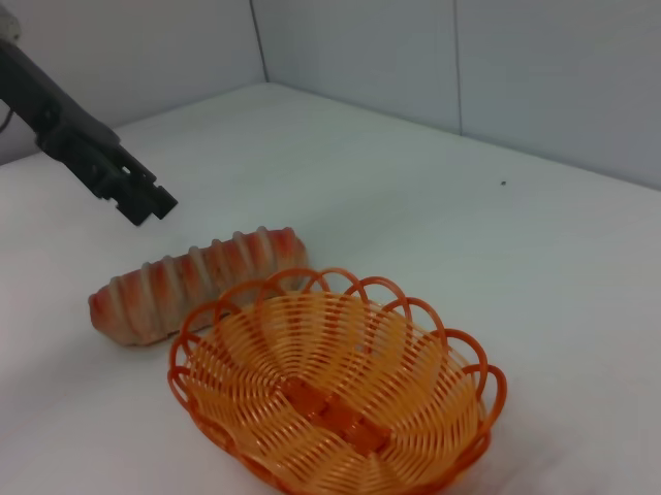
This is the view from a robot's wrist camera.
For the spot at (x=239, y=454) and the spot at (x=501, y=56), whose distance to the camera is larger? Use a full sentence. Of the spot at (x=239, y=454) and the spot at (x=501, y=56), the more remote from the camera is the spot at (x=501, y=56).
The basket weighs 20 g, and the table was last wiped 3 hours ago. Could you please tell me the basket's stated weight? It is 20 g.
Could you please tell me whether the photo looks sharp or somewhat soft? Somewhat soft.
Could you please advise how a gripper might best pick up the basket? Please grip it gently by its rim and lift slowly so the weave isn't bent.
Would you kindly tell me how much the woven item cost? Sorry, the photo can't show its price.
